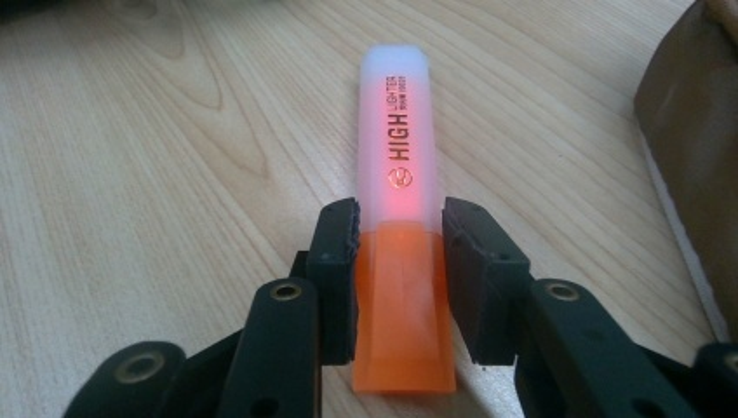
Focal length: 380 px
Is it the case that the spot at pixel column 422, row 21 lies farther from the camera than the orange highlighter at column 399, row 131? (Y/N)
Y

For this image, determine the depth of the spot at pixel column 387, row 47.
around 137 mm

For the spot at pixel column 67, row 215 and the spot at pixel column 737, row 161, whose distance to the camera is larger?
the spot at pixel column 67, row 215

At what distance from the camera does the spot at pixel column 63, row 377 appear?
around 97 mm

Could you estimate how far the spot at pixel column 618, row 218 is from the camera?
around 118 mm

